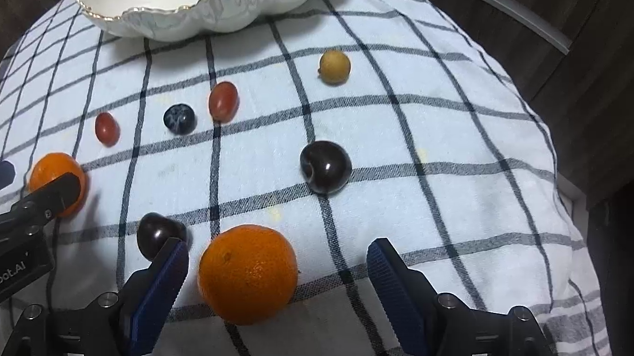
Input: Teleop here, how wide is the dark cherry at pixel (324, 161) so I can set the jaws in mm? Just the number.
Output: 25
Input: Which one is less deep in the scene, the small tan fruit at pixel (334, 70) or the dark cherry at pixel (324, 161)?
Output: dark cherry
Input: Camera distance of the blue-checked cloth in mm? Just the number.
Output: 158
